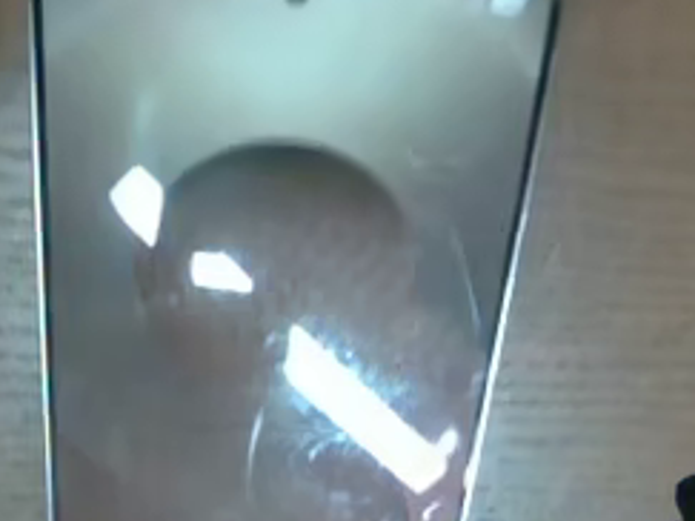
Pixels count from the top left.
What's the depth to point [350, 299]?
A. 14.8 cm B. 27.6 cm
A. 14.8 cm
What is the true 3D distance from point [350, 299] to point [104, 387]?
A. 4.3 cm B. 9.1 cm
A. 4.3 cm
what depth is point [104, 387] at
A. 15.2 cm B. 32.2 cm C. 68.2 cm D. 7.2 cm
A. 15.2 cm
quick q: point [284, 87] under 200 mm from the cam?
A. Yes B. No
A. Yes
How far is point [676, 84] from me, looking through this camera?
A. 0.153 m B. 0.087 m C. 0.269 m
A. 0.153 m
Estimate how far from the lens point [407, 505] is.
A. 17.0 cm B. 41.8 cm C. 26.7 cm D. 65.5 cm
A. 17.0 cm
